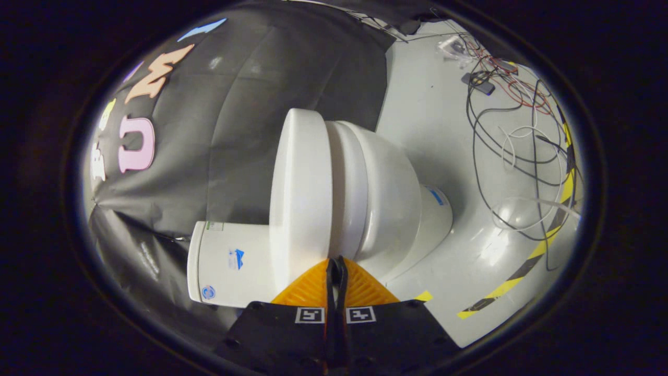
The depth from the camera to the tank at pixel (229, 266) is 376 millimetres.
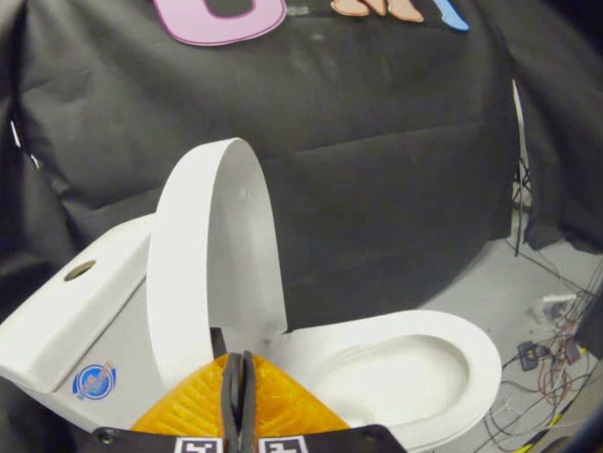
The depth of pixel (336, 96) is 593 millimetres.
